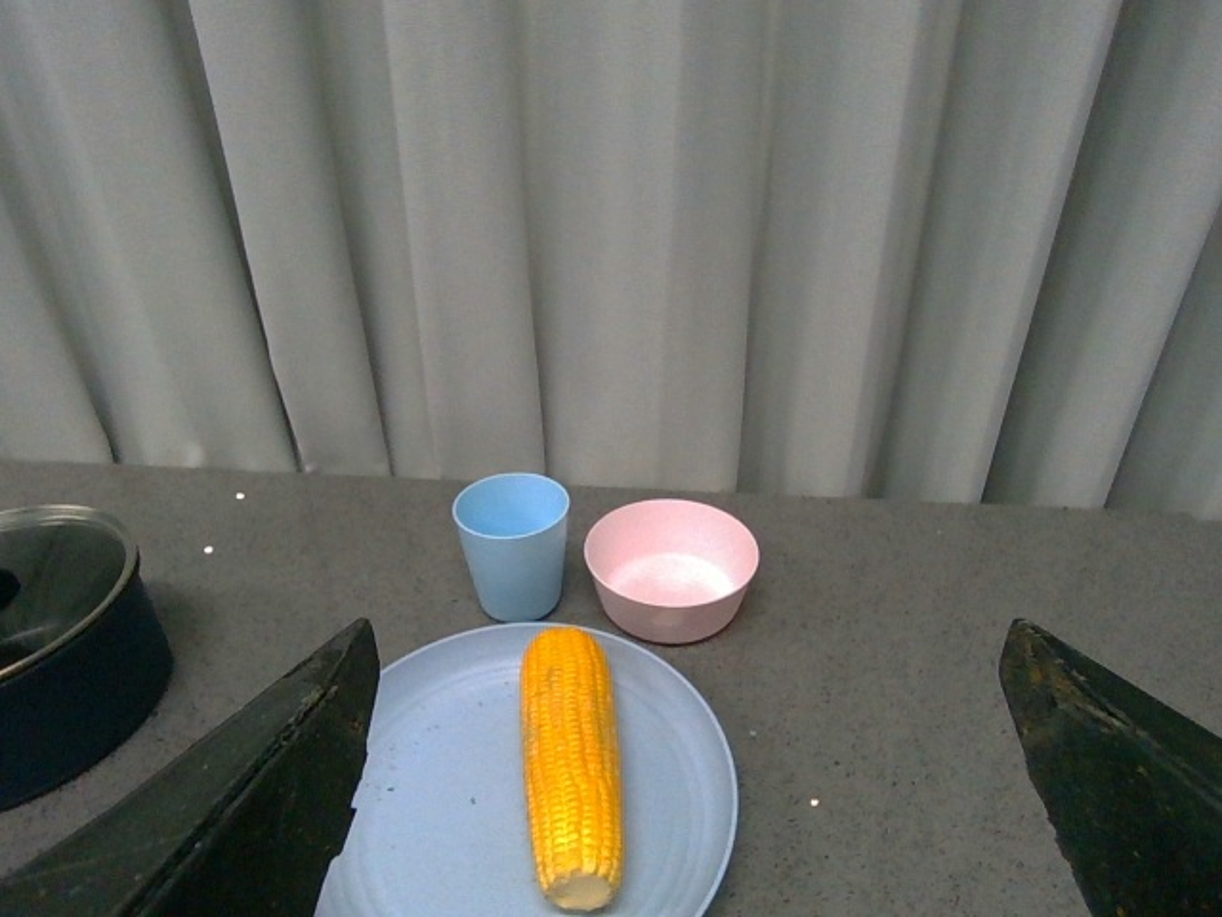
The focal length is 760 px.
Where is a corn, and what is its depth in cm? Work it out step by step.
Pixel: (575, 763)
Edge pixels: (525, 772), (619, 767)
Size in the image = √((619 − 525)² + (772 − 767)²) = 94 px
Real size ≈ 4.7 cm
Distance from the camera = focal length × real size / size in the image = 760 × 4.7 / 94 = 38.0 cm
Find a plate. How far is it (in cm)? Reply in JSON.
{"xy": [449, 805], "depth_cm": 40.4}
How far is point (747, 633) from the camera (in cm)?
52.3
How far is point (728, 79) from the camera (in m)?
0.51
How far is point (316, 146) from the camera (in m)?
0.55
